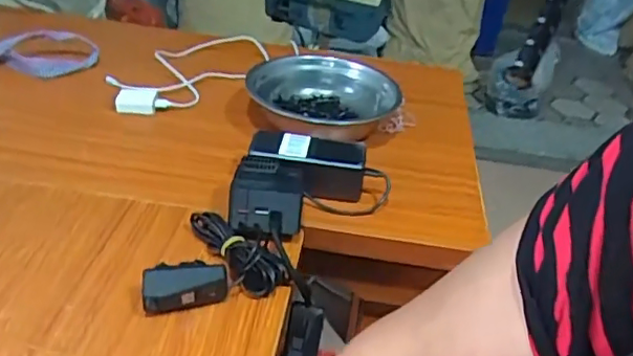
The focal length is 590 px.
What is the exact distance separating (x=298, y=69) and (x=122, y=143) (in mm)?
276

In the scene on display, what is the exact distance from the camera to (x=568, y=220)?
9.41 inches

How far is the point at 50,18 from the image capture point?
3.475ft

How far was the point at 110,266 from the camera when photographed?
1.807ft

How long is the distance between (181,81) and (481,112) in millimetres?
1599

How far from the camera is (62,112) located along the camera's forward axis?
77.9 cm

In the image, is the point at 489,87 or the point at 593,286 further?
the point at 489,87

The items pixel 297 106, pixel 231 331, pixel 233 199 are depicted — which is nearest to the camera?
pixel 231 331

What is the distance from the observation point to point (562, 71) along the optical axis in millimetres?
2446

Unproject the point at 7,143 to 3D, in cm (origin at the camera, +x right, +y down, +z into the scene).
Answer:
(-36.2, -4.0, 69.9)

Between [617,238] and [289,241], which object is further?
[289,241]

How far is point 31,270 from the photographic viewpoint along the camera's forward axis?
0.543 metres

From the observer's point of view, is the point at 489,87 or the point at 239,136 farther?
the point at 489,87

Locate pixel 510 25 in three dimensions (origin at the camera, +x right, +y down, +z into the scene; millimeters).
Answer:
(892, -699, 2729)

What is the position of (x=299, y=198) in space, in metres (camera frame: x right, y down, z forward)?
(-0.016, 0.019, 0.565)

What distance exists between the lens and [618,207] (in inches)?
8.69

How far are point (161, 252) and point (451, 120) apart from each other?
464 millimetres

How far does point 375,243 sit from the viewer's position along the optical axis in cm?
62.3

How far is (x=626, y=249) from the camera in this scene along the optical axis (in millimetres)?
218

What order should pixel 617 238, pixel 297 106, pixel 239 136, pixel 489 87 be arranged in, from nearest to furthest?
1. pixel 617 238
2. pixel 239 136
3. pixel 297 106
4. pixel 489 87

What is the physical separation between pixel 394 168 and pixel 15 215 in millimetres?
423

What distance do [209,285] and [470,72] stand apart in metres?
2.069

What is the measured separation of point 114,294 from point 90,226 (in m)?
0.106
